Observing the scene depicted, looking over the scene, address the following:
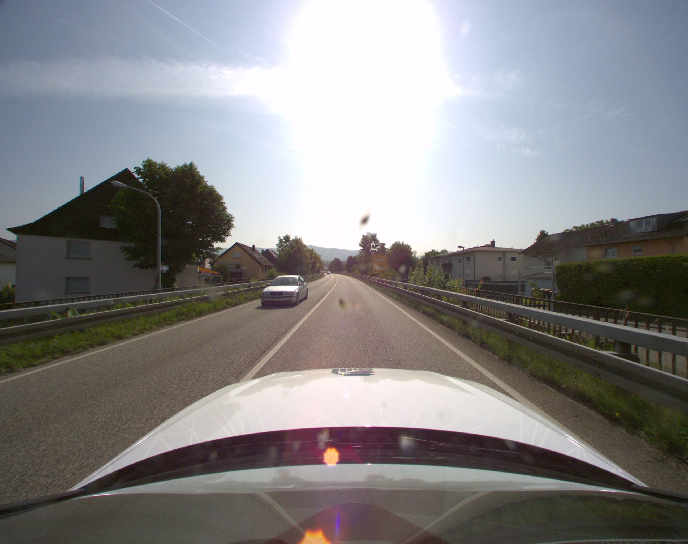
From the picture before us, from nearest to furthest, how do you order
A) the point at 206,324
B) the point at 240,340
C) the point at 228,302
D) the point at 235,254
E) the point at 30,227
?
the point at 240,340
the point at 206,324
the point at 228,302
the point at 30,227
the point at 235,254

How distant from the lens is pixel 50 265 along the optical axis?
806 inches

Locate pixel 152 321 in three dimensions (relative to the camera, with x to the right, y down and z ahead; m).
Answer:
(-5.67, 1.45, 7.44)

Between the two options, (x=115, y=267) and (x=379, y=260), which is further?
(x=379, y=260)

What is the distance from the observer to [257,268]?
5222 cm

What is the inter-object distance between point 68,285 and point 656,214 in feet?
179

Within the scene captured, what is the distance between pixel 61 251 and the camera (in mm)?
20911

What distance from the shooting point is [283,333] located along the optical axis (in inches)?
252

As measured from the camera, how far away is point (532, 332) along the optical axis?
14.9ft

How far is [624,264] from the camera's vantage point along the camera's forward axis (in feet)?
47.5

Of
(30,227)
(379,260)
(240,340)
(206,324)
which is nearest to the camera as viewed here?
(240,340)

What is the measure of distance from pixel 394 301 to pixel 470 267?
151 ft

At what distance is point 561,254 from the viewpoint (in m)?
34.3

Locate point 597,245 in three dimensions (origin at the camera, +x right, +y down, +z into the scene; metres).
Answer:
(29.63, -3.01, 30.71)

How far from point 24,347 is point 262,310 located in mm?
6486

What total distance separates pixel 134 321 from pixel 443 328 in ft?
27.2

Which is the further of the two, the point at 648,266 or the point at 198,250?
the point at 198,250

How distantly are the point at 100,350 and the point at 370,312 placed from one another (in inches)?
292

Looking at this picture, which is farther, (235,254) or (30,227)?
(235,254)

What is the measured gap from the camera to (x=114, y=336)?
6.07 m

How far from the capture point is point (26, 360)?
439 centimetres

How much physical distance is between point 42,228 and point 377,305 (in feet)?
88.9

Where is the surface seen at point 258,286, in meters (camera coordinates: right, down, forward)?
(-6.19, 1.06, 17.61)
